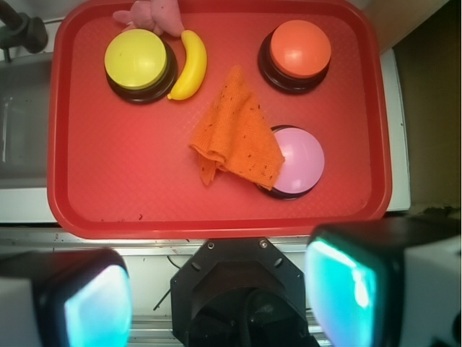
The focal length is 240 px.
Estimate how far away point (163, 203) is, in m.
0.28
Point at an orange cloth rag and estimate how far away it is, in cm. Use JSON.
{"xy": [239, 138], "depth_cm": 25.9}
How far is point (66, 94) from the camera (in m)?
0.29
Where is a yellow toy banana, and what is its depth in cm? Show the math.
Position in the image: (189, 65)
Edge pixels: (183, 100), (197, 35)
Apparent size = sqrt((197 - 183)^2 + (100 - 35)^2) = 66 px
Physical size ≈ 8.3 cm
Distance from the camera = focal length * physical size / apparent size = 240 * 8.3 / 66 = 30.2 cm
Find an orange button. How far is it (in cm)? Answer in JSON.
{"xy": [300, 50], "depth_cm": 25.4}
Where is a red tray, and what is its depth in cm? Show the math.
Position in the image: (101, 188)
Edge pixels: (49, 119), (386, 119)
Apparent size = 386 - 49 = 337 px
Physical size ≈ 40.5 cm
Distance from the camera = focal length * physical size / apparent size = 240 * 40.5 / 337 = 28.8 cm
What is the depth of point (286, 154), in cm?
25.8
